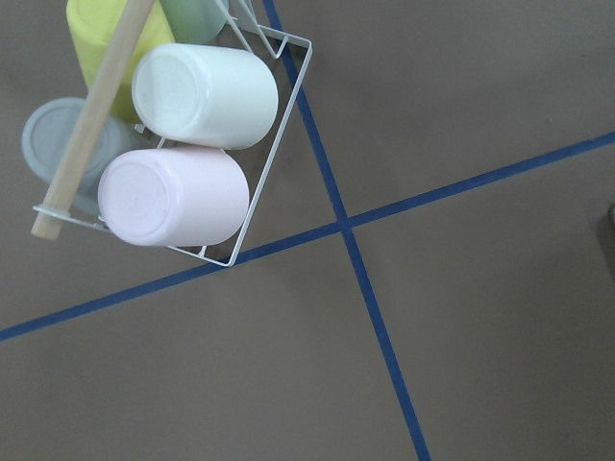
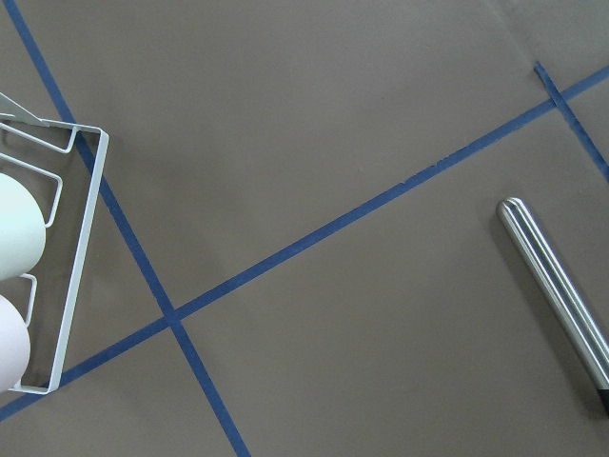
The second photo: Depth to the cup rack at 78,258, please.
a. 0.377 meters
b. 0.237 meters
a.

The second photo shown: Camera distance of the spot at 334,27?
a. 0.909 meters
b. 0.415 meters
b.

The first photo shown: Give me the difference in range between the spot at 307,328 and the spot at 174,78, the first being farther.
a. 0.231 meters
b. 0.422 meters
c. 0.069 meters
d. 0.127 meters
d.

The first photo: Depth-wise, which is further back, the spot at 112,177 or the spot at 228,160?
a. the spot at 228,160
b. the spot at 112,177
a.

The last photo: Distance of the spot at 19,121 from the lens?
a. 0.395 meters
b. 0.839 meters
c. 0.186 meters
a.

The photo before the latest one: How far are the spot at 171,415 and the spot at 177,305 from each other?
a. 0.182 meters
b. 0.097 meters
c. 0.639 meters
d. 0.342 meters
b.

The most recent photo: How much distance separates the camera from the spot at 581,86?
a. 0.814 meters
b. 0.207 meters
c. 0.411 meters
c.

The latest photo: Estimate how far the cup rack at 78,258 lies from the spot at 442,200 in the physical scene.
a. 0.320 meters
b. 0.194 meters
a.

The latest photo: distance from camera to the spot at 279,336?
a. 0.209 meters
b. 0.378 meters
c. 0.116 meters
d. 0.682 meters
b.

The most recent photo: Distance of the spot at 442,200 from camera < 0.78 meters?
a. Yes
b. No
a.

